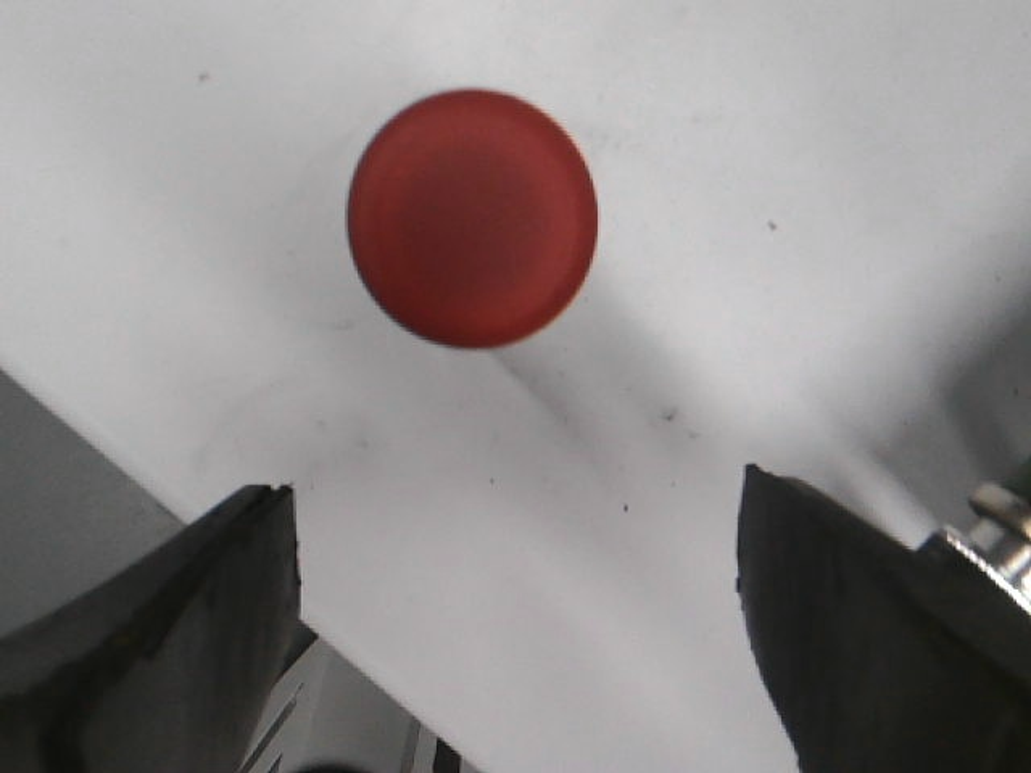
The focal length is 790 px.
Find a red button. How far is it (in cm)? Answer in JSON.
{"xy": [471, 208], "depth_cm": 12.1}
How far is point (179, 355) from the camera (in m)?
0.196
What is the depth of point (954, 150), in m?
0.199
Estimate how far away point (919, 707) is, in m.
0.075
